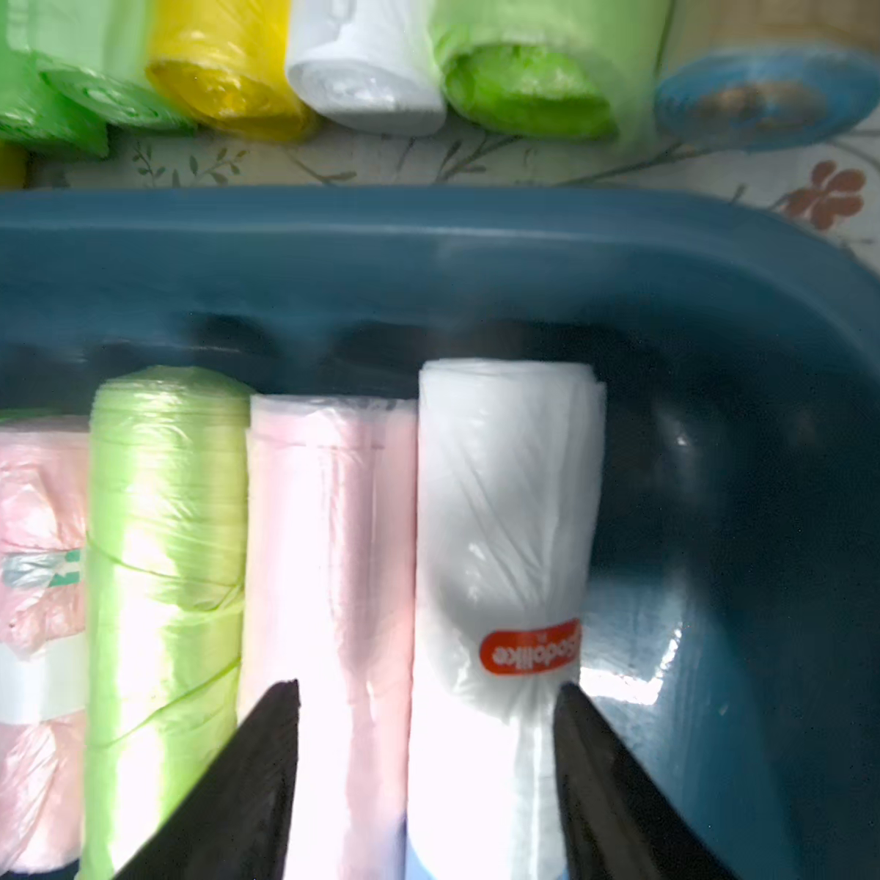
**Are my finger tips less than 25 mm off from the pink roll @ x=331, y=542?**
No

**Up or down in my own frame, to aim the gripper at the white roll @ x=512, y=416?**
Up

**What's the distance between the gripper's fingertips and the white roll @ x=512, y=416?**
0.059 m

